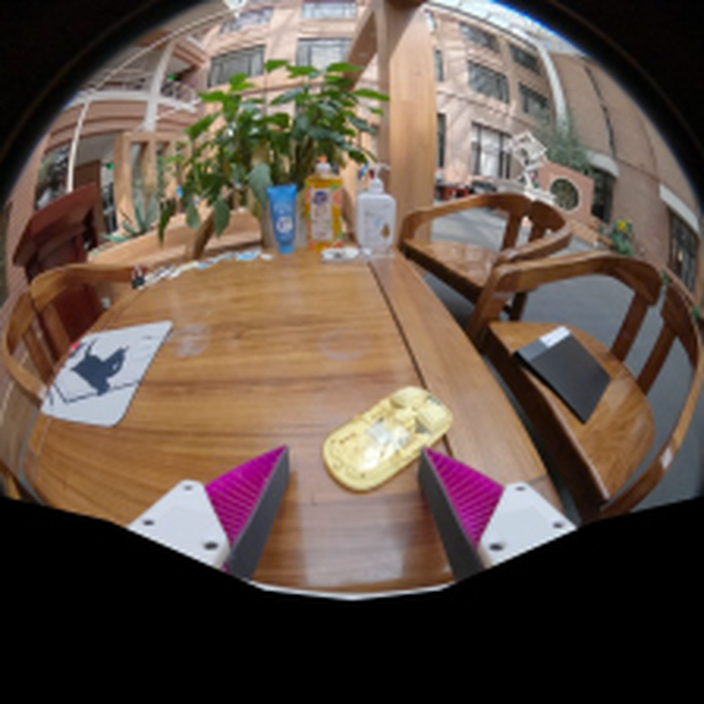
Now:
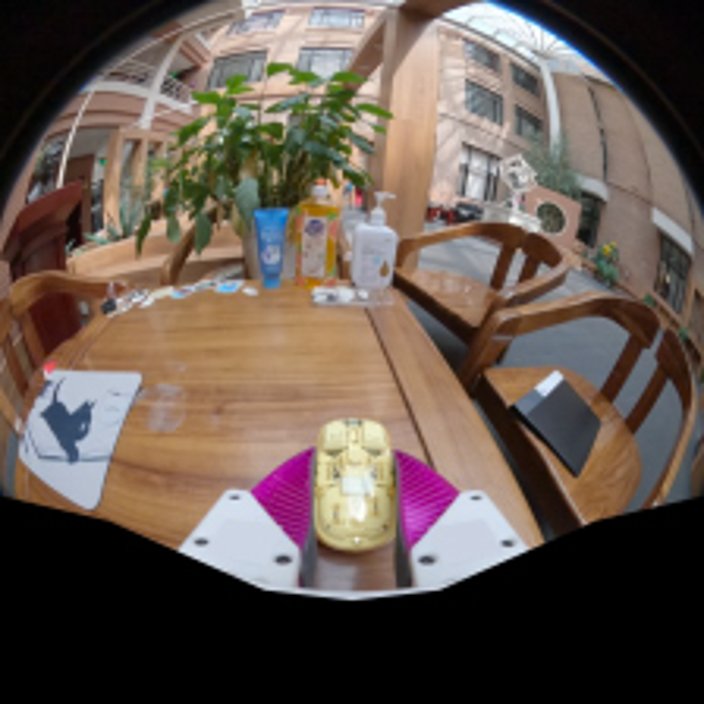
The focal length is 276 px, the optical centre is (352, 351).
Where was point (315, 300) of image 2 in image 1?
[324, 258]
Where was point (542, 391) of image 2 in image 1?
[546, 341]
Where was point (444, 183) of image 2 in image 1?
[457, 162]
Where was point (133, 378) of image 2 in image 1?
[164, 325]
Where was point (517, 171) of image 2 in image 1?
[526, 147]
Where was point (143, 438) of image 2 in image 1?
[171, 363]
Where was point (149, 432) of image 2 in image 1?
[177, 357]
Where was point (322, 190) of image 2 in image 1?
[325, 166]
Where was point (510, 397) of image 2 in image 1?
[514, 345]
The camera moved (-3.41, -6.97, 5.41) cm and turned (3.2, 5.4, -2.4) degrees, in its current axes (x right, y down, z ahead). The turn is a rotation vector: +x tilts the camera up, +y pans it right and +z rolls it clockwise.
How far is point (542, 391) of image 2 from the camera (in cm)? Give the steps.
Same point in image 1: (546, 341)
Lens distortion: too large to triangulate
Depth ~ 56.9 cm
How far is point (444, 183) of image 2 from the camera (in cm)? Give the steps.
Same point in image 1: (457, 162)
Lens distortion: too large to triangulate
Depth ~ 603.2 cm
